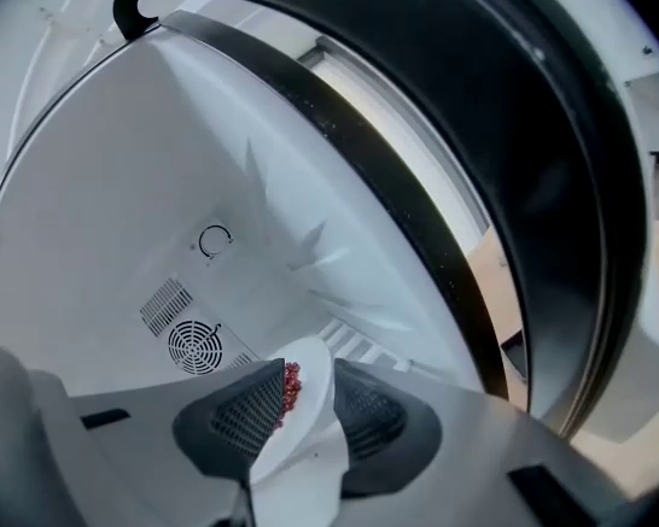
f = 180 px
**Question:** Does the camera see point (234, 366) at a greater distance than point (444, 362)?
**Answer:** Yes.

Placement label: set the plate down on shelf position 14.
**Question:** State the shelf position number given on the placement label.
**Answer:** The label gives shelf position 14.

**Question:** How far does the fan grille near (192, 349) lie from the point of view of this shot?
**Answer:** 19.2 cm.

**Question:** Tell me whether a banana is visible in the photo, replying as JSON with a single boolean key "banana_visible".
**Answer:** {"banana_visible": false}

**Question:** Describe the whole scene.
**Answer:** A wide-angle camera looks past two dark, textured gripper fingers into a white, open compartment that resembles a microwave or small fridge. A white plate holding small red pieces sits between the fingers. The back wall of the compartment has vents and round fittings, and a black-edged door stands open on the right.

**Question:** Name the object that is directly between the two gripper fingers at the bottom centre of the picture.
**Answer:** A white plate with small red pieces

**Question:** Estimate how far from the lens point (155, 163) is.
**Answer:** 9.8 cm.

